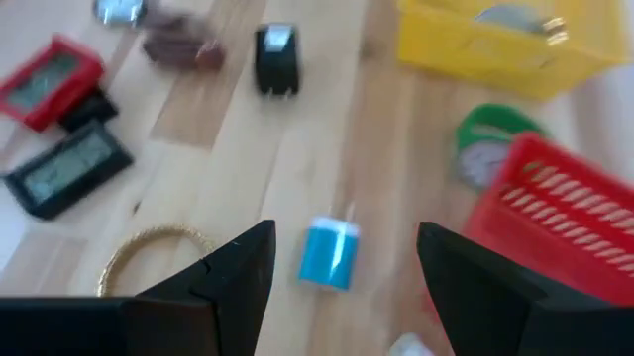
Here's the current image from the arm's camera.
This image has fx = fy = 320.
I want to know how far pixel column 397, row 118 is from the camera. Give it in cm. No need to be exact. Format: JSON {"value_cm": 24}
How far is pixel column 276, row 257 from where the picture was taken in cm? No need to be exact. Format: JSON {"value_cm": 19}
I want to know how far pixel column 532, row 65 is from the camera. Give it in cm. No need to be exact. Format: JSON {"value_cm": 22}
